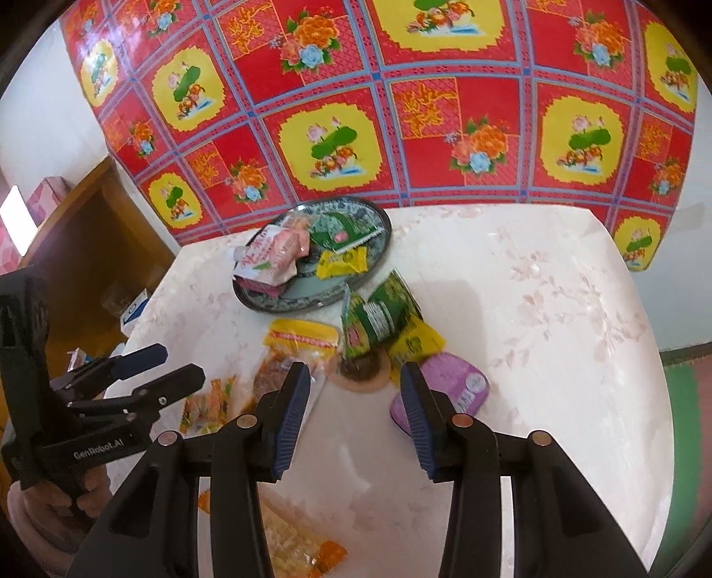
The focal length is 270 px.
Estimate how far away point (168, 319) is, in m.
0.297
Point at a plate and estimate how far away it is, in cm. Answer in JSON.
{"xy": [307, 291], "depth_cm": 25.0}
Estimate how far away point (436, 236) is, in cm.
25.7
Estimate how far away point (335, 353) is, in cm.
20.0
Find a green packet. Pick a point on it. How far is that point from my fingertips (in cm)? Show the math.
Where the fingertips would meet: at (359, 373), depth ≈ 12.9 cm
Green packet: at (377, 319), depth ≈ 17.9 cm
Forward = object depth - fingertip depth = 17.9 - 12.9 = 5.0 cm
Right of the fingertips ≈ 1.2 cm
Down from the fingertips ≈ -2.2 cm
Straight-line distance = sqrt(forward^2 + right^2 + down^2) = sqrt(5.0^2 + 1.2^2 + (-2.2)^2) = 5.6 cm
